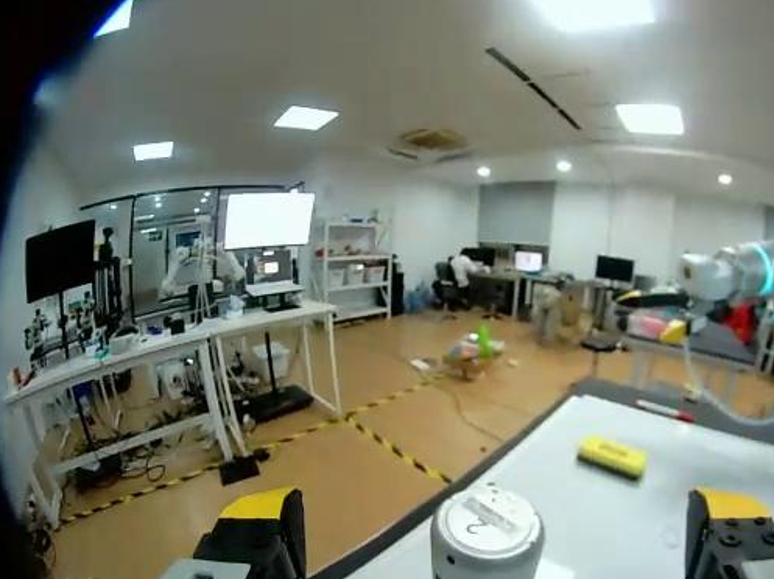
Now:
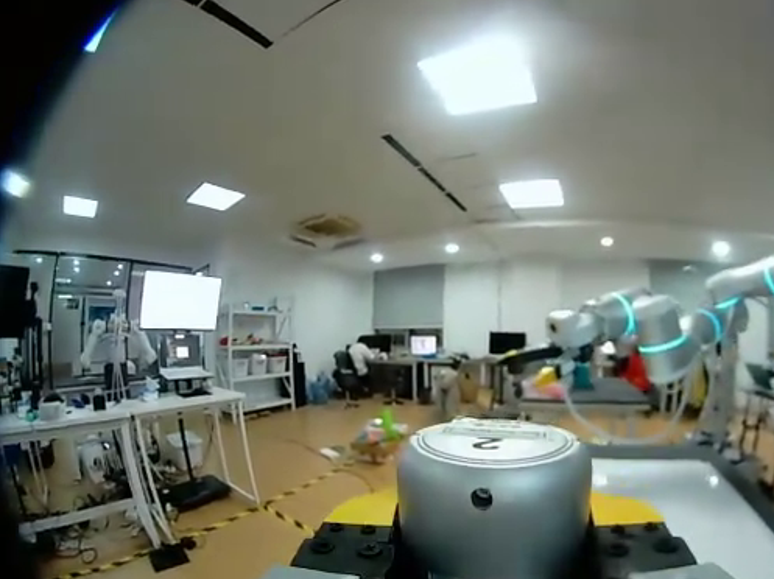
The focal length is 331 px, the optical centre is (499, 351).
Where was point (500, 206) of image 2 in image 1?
[616, 127]
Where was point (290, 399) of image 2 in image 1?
[386, 308]
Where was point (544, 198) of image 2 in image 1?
[663, 125]
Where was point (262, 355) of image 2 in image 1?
[359, 265]
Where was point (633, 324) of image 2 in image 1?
[771, 285]
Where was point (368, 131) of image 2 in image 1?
[467, 47]
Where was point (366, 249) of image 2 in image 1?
[472, 163]
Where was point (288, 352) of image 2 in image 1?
[387, 262]
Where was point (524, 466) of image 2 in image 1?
moved
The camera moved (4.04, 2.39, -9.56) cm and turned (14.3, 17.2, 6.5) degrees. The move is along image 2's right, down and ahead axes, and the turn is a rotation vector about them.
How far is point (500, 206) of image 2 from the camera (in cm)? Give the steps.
In image 1: (616, 127)
Lens distortion: too large to triangulate
Depth ≈ 357.0 cm
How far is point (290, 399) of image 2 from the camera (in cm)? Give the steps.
In image 1: (386, 308)
Lens distortion: too large to triangulate
Depth ≈ 418.7 cm
